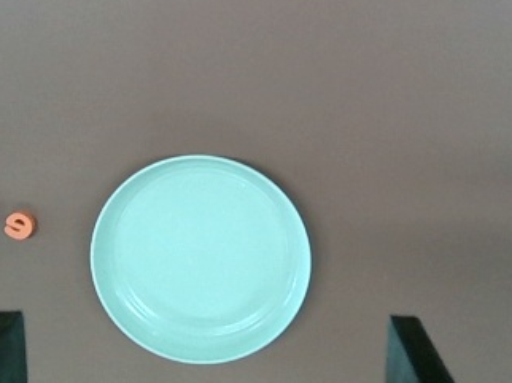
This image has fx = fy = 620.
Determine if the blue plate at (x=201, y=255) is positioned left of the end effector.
Yes
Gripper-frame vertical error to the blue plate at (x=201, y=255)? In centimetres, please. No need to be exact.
12 centimetres down
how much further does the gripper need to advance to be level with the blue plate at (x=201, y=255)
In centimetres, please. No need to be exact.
39 centimetres
